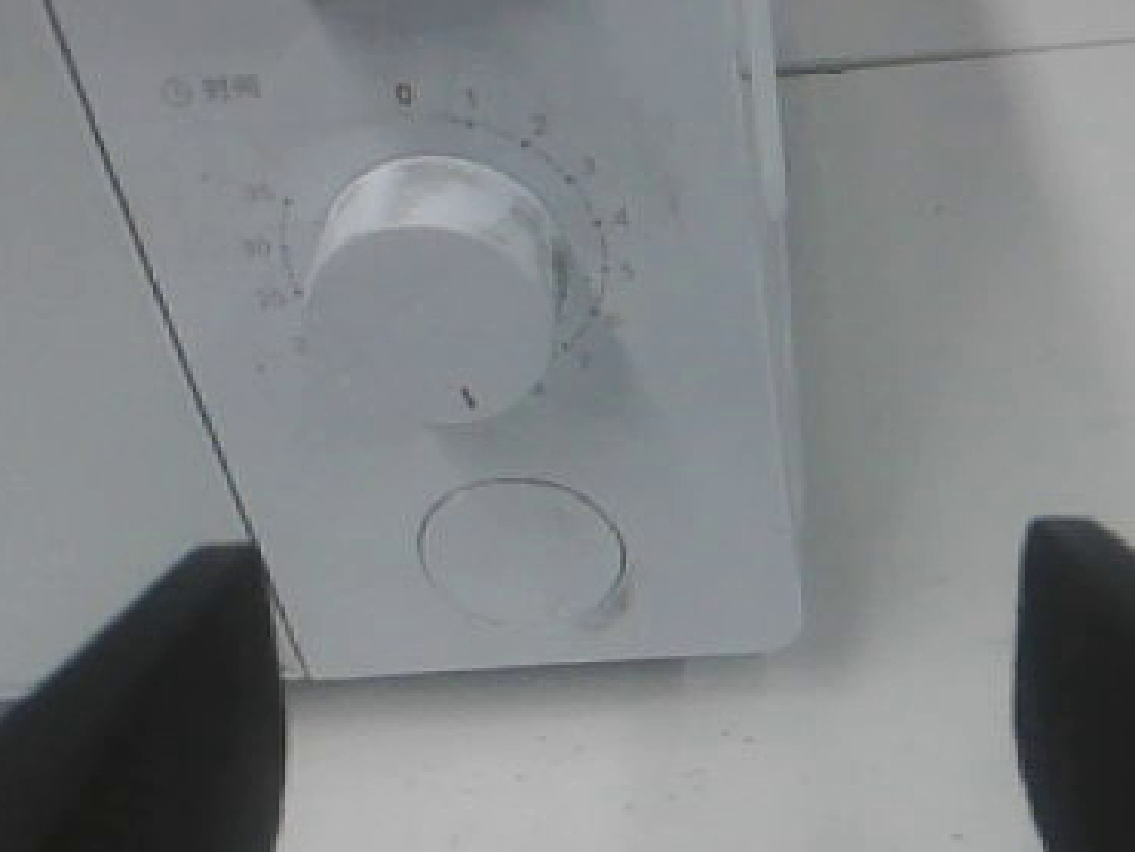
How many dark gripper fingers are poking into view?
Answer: Two
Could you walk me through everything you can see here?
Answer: A white appliance panel, which looks like part of a microwave, has a round dial surrounded by numbers and a round button below it. The panel sits against a pale, lightly speckled surface. Dark gripper fingers poke in at the lower left and lower right.
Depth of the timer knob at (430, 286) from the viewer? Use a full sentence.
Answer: The timer knob at (430, 286) lies at roughly 8.3 inches from the camera.
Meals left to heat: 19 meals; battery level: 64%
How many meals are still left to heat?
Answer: 19 meals
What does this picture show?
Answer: It shows a close view of a white appliance's control panel with a numbered dial and a round button, seen between dark gripper fingers.
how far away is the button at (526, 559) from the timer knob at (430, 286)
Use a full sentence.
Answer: The Euclidean distance from the timer knob at (430, 286) to the button at (526, 559) measures 2.6 inches.
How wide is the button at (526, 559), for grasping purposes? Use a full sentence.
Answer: The true width of the button at (526, 559) is 1.3 inches.
